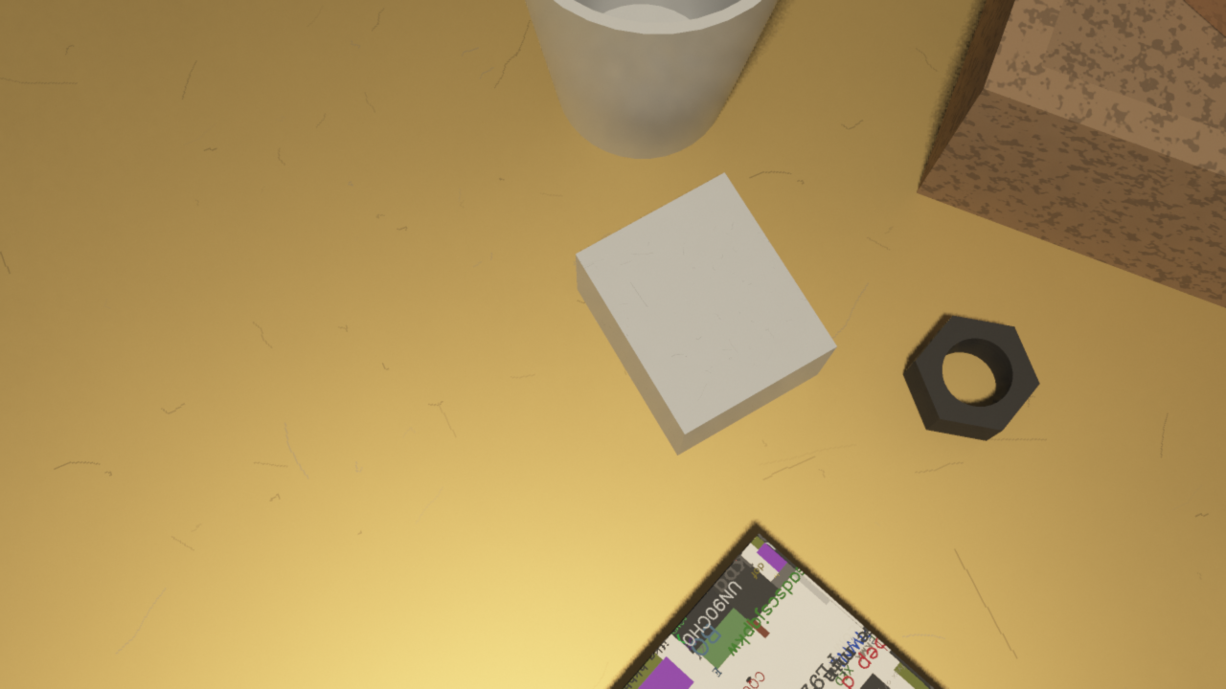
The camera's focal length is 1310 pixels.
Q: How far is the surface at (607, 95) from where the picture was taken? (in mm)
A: 364 millimetres
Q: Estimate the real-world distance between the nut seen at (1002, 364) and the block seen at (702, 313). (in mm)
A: 95 millimetres
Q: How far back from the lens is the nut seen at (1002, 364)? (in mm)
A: 392 millimetres
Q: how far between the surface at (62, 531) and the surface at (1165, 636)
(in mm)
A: 326 millimetres
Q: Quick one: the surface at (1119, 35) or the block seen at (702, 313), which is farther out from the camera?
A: the surface at (1119, 35)
